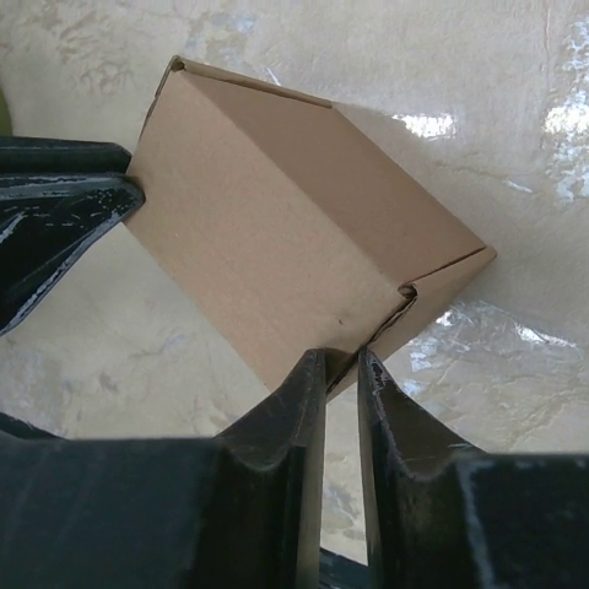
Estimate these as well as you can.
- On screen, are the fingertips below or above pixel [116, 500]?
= above
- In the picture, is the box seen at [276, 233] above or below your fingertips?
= above
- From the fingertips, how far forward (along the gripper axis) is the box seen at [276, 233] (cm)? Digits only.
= 2.8
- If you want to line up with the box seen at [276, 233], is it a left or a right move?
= left
